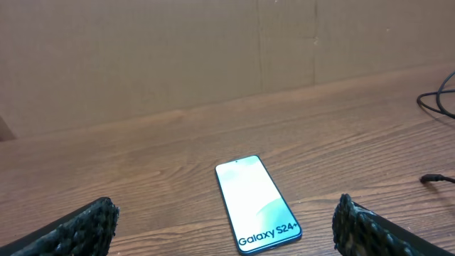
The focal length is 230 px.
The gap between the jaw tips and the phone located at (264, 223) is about 20cm.
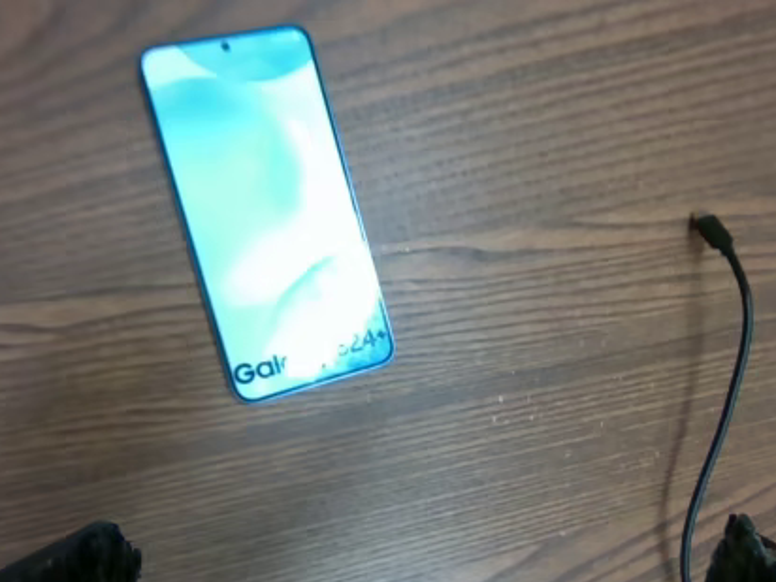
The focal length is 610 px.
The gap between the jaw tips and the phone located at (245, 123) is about 23cm.
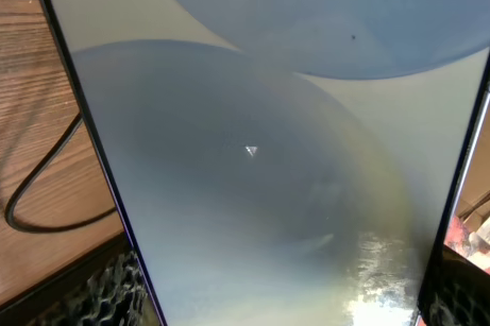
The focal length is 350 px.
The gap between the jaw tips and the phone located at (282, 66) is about 6cm.
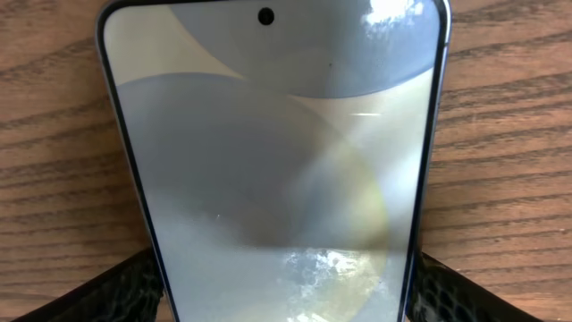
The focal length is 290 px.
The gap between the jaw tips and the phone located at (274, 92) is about 6cm.
